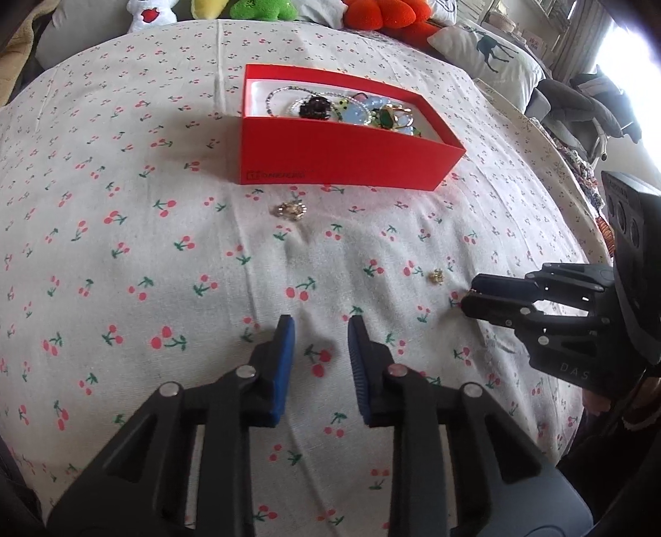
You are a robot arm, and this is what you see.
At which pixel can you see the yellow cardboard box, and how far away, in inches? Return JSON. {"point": null, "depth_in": null}
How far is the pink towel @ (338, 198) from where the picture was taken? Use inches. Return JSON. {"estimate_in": null}
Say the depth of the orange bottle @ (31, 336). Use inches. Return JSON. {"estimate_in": null}
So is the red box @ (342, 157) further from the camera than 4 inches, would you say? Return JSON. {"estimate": true}
